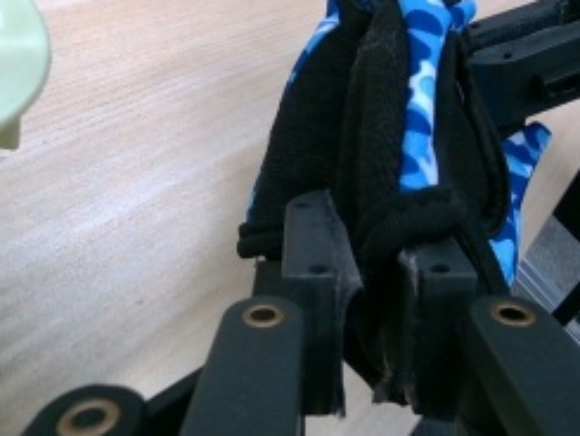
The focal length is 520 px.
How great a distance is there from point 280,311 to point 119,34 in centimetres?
16.0

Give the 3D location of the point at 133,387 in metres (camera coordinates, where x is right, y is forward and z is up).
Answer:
(-0.040, 0.136, -0.043)

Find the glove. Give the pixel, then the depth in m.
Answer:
[382,150], 0.087 m

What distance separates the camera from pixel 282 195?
0.102 m

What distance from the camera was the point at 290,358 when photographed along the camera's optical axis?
6.0 cm

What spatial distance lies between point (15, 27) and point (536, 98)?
132 millimetres

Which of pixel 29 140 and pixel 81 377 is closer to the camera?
pixel 81 377

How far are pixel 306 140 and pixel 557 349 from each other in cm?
6.2

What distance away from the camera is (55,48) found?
175 mm

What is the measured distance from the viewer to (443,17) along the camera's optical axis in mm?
99

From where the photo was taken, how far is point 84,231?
15.0 centimetres

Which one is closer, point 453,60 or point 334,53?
point 453,60

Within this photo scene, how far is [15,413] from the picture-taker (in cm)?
12.2

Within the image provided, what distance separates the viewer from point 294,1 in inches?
9.92

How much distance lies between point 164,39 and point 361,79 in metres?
0.129

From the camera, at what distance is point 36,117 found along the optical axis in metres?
0.160

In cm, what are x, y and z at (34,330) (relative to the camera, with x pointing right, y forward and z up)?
(-6.4, 13.2, -2.8)

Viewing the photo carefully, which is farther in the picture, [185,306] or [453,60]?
[185,306]
